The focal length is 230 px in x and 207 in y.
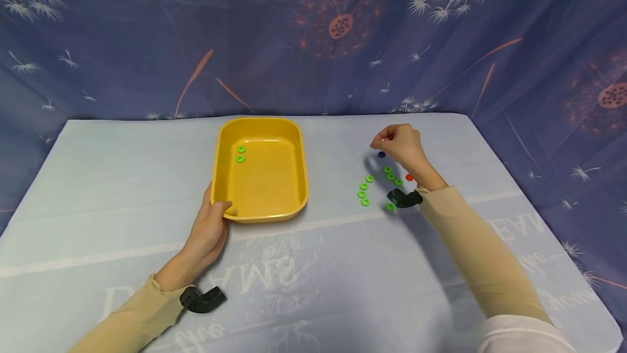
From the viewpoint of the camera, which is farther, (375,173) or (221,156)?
(375,173)

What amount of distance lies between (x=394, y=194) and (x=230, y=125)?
34.2 centimetres

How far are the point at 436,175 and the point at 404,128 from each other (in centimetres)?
10.6

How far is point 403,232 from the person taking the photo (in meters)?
0.43

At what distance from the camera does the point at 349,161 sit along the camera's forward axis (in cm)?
56.6

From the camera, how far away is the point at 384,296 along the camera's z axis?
375 millimetres

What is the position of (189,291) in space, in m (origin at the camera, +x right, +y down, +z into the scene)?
(-0.172, 0.177, 0.318)

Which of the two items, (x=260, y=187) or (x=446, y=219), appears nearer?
(x=446, y=219)

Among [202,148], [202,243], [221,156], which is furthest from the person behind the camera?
[202,148]

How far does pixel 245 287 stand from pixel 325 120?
569mm

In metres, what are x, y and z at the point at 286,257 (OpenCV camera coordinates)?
(-0.045, 0.155, 0.394)

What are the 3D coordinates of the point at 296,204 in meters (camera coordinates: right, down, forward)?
(-0.032, 0.058, 0.442)

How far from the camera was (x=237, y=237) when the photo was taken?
40.3 cm

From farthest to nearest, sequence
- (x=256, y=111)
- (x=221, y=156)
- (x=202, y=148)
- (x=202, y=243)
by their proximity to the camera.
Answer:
(x=256, y=111)
(x=202, y=148)
(x=221, y=156)
(x=202, y=243)

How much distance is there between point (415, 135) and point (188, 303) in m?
0.45

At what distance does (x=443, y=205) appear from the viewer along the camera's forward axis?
0.33 m

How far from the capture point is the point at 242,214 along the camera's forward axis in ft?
1.38

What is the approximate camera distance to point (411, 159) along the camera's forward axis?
0.36 metres

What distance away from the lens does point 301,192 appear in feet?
1.50

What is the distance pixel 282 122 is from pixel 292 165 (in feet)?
0.34

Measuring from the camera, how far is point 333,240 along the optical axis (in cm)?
41.9

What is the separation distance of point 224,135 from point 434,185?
0.38 meters

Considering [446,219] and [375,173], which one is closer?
[446,219]
